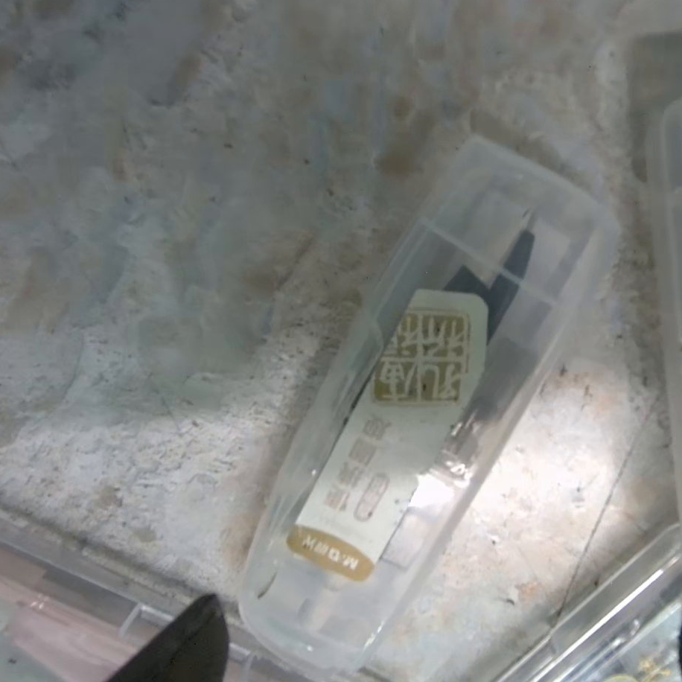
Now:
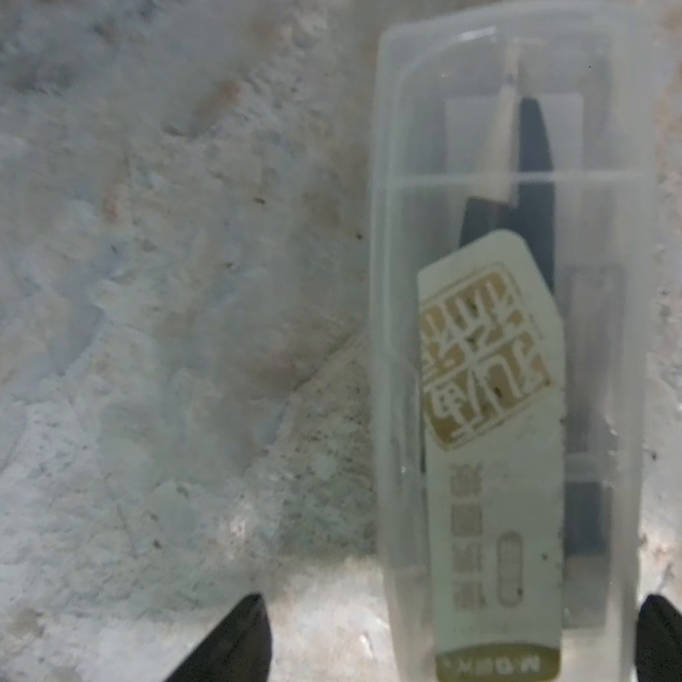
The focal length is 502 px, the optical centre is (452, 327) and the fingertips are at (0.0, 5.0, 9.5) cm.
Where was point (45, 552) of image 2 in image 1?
[114, 440]
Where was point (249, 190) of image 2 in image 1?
[218, 138]
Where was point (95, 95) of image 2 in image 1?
[94, 83]
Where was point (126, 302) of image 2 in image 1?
[143, 239]
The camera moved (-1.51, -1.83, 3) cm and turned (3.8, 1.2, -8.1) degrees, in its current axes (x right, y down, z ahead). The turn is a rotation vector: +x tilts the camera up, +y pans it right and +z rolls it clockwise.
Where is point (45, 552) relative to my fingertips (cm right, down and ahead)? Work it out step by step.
In image 1: (114, 440)
Lens distortion: small
Corrected for the turn = (114, 440) rotated by (-3.8, -1.2, 8.1) degrees = (78, 426)
Disparity in y = 426 - 552 = -126 px
Pixels from centre = 426 - 327 = 99 px
Depth = (focal length × move down - pixels from centre × move ahead) / disparity = (502 × (-1.83) - 99 × 3) / (-126) = (-918.66 - 297) / (-126) = -1215.66 / (-126) = 9.6 cm
Right of the camera ≈ -7.8 cm
Down from the camera ≈ 4.1 cm
From the fingertips = (right, down, depth) - fingertips = (-7.8, 4.1, 9.6) - (0.0, 5.0, 9.5) = (-7.8, -0.9, 0.1) cm
Between the fingers? no
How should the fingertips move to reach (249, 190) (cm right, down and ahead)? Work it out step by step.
In image 1: (218, 138)
Lens distortion: small, but non-square pixels can throw off triangulation
Depth ≈ 8.8 cm
Right of the camera = (x - centre x) × depth / focal length = (249 - 452) × 8.8 / 502 = -3.6 cm
Down from the camera = (y - centre y) × depth / focal length = (190 - 327) × 8.8 / 502 = -2.4 cm
From the fingertips = (right, down, depth) - fingertips = (-3.6, -2.4, 8.8) - (0.0, 5.0, 9.5) = (-3.6, -7.4, -0.7) cm
Between the fingers? no
